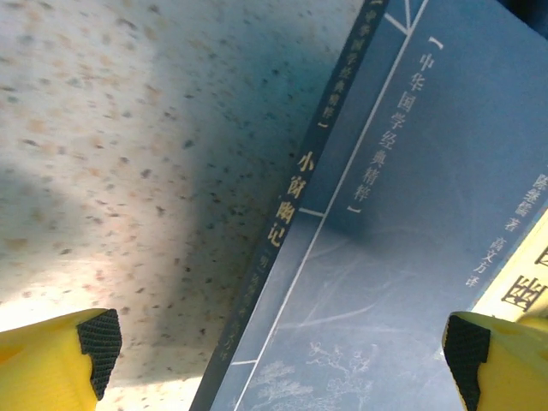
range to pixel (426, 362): 0.128 meters
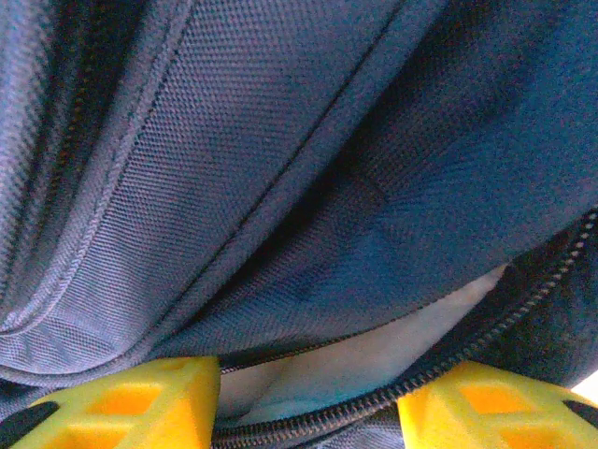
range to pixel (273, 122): 0.061 meters
